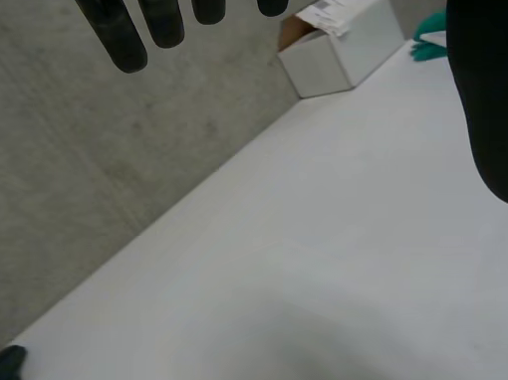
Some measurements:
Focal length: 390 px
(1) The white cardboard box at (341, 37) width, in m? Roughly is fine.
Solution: Close to 0.18 meters.
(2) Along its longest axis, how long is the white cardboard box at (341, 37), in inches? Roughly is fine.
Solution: around 10 inches
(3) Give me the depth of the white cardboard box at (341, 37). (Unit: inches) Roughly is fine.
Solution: About 28 inches from the camera.
